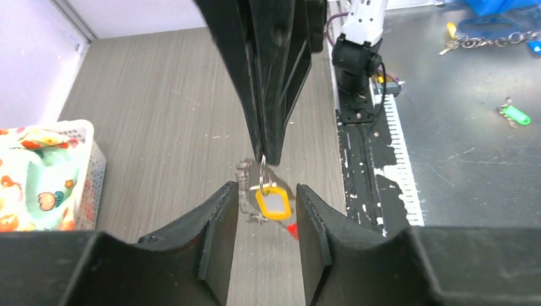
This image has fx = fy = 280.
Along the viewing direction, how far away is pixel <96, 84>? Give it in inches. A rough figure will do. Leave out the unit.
30

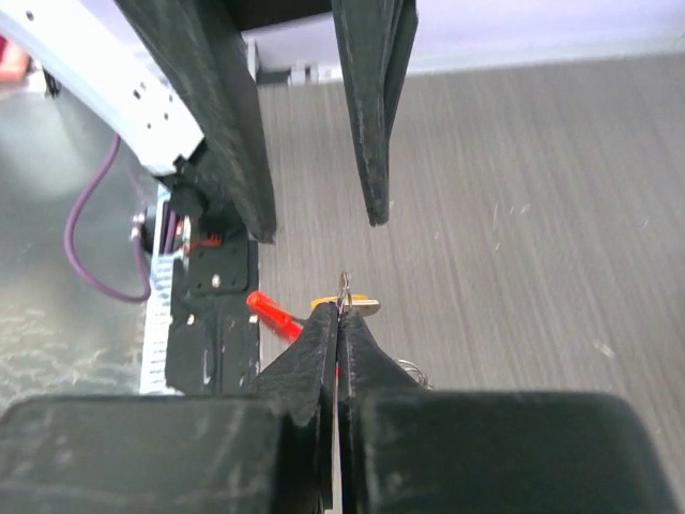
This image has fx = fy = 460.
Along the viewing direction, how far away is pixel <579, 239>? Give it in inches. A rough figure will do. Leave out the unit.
22

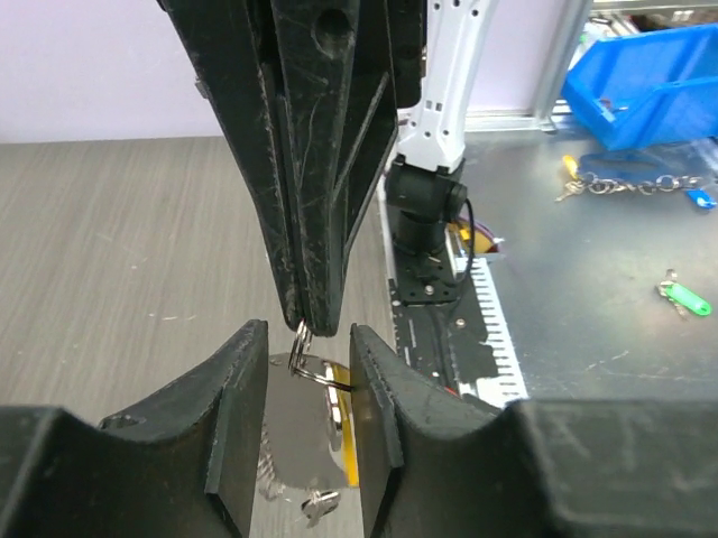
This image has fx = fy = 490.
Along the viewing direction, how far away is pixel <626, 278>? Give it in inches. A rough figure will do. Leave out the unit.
25

